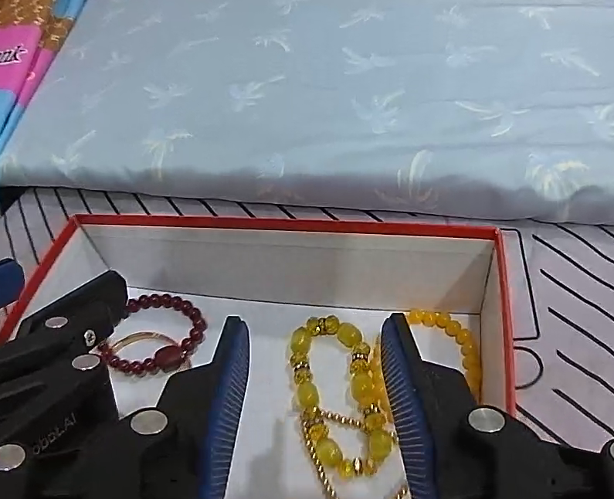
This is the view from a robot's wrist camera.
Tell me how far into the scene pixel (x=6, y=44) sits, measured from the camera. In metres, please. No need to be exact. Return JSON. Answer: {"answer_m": 0.45}
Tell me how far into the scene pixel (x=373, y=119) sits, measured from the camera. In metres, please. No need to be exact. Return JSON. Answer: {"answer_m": 0.31}
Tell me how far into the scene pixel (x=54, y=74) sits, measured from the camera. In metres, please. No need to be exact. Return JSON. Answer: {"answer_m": 0.47}
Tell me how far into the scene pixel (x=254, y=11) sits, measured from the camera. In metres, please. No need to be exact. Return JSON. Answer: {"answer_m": 0.48}
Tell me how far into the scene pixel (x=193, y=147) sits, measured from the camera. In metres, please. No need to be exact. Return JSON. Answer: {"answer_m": 0.32}
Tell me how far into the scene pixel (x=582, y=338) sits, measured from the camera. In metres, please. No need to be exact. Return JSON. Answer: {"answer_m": 0.22}
